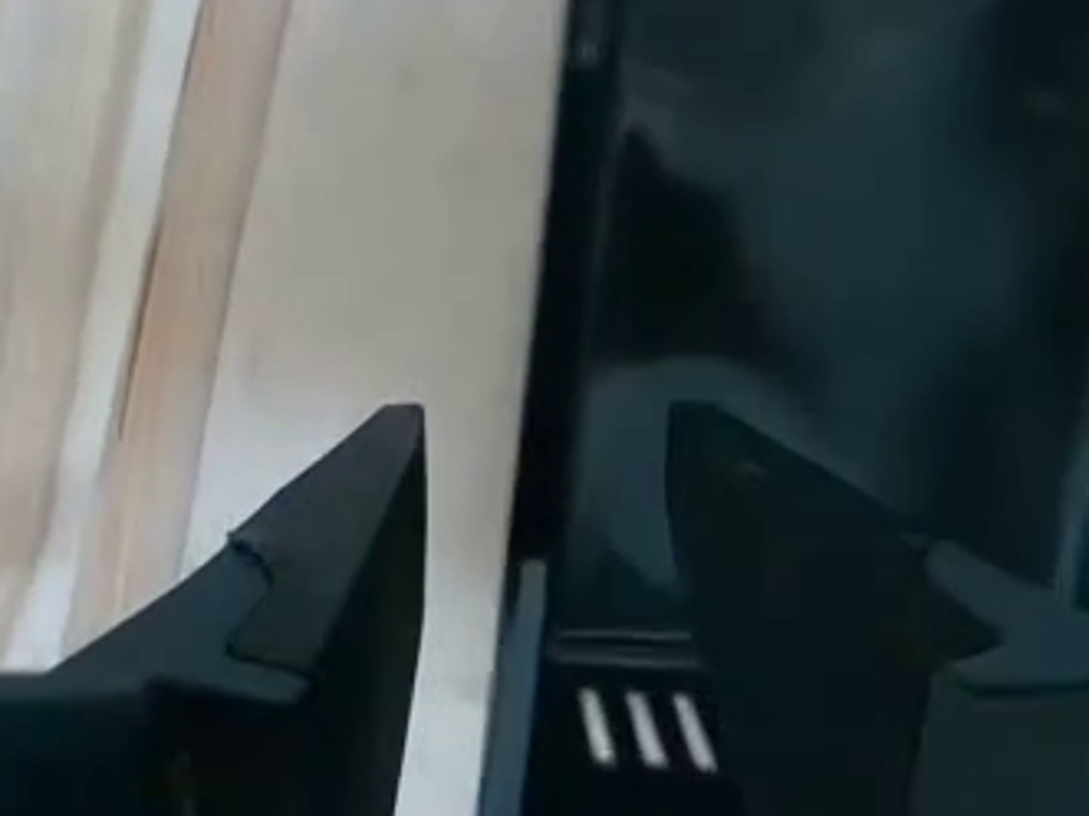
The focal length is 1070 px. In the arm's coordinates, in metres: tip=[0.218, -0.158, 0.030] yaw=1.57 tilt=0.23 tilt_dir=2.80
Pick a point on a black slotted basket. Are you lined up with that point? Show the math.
Black slotted basket: pixel (1028, 195)
Spot straight below the gripper: (506, 358)
Offset right in the image ≈ 0.080 m
Offset up in the image ≈ 0.023 m
Image right, in the arm's axes = (cos(yaw), sin(yaw)) = (cos(1.57), sin(1.57)) = (0.001, 1.000)
Image up, in the arm's axes = (-sin(yaw), cos(yaw)) = (-1.000, 0.001)
Move = offset right × image right + offset up × image up = 0.080 × (0.001, 1.000) + 0.023 × (-1.000, 0.001) = (-0.023, 0.080) m
New position = tip + move = (0.218, -0.158) + (-0.023, 0.080) = (0.195, -0.078) m
Length of the move = √((-0.023)² + 0.080²) = 0.083 m
Lined up (within 0.02 m)? 0.083 ≥ 0.02, so no
